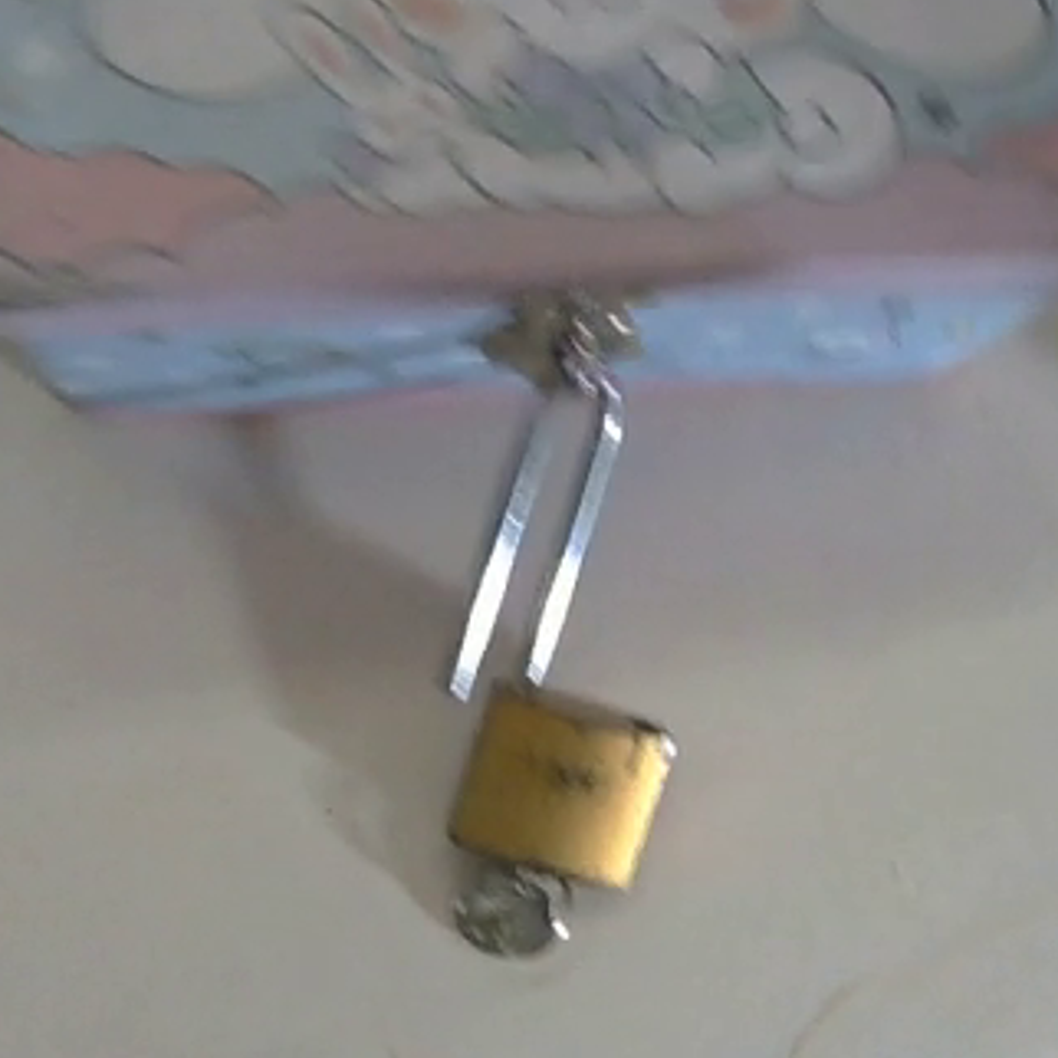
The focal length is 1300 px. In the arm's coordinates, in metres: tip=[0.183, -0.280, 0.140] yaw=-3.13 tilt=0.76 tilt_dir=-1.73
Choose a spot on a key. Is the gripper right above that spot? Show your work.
Key: at (510, 911)
Going straight down, the gripper lands at: (405, 795)
Error right in the picture ≈ 0.018 m
Error up in the picture ≈ -0.018 m
Picture right, in the arm's axes = (cos(yaw), sin(yaw)) = (cos(-3.13), sin(-3.13)) = (-1.000, -0.012)
Picture up, in the arm's axes = (-sin(yaw), cos(yaw)) = (0.012, -1.000)
Move = error right × picture right + error up × picture up = 0.018 × (-1.000, -0.012) + (-0.018) × (0.012, -1.000) = (-0.018, 0.018) m
Goal = tip + move = (0.183, -0.280) + (-0.018, 0.018) = (0.165, -0.262) m
Length of the move = √((-0.018)² + 0.018²) = 0.025 m
Lined up (within 0.02 m)? 0.025 ≥ 0.02, so no
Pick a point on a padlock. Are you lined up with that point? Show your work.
Padlock: at (560, 783)
Going straight down, the gripper lands at: (405, 795)
Error right in the picture ≈ 0.023 m
Error up in the picture ≈ 0.002 m
Picture right, in the arm's axes = (cos(yaw), sin(yaw)) = (cos(-3.13), sin(-3.13)) = (-1.000, -0.012)
Picture up, in the arm's axes = (-sin(yaw), cos(yaw)) = (0.012, -1.000)
Move = error right × picture right + error up × picture up = 0.023 × (-1.000, -0.012) + 0.002 × (0.012, -1.000) = (-0.023, -0.002) m
Goal = tip + move = (0.183, -0.280) + (-0.023, -0.002) = (0.160, -0.282) m
Length of the move = √((-0.023)² + (-0.002)²) = 0.023 m
Lined up (within 0.02 m)? 0.023 ≥ 0.02, so no
